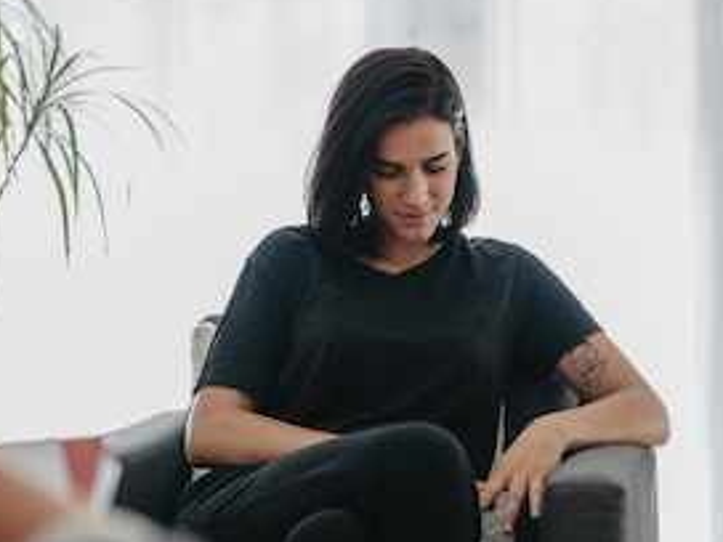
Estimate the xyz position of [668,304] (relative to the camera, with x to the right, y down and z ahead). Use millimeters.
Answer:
(622, 67, 4460)

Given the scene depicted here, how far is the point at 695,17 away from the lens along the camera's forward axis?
443 centimetres

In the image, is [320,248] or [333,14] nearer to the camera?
[320,248]

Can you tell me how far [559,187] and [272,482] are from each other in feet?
5.54

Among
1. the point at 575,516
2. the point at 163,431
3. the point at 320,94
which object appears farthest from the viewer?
the point at 320,94

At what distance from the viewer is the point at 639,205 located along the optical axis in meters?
4.47

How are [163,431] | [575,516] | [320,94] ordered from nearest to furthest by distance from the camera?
[575,516] → [163,431] → [320,94]

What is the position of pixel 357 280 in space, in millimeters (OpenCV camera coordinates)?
(-6, 14, 3359)

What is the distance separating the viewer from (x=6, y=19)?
182 inches

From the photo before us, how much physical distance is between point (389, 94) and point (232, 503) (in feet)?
2.36

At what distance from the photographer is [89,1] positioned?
182 inches

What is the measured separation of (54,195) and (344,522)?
2.02 m

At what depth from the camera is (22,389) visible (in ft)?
15.2

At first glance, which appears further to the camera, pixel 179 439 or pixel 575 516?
pixel 179 439

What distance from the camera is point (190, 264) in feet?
15.0

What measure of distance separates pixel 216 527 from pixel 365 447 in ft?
0.88

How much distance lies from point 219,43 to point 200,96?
0.12m

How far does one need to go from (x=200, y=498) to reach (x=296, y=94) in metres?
1.60

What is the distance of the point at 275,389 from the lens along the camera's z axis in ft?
10.9

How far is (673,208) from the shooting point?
4.47m

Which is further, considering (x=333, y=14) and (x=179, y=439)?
(x=333, y=14)

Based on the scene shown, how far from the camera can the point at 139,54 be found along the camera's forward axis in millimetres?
4604

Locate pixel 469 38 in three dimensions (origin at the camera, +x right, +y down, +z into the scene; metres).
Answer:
(0.22, -0.48, 4.52)
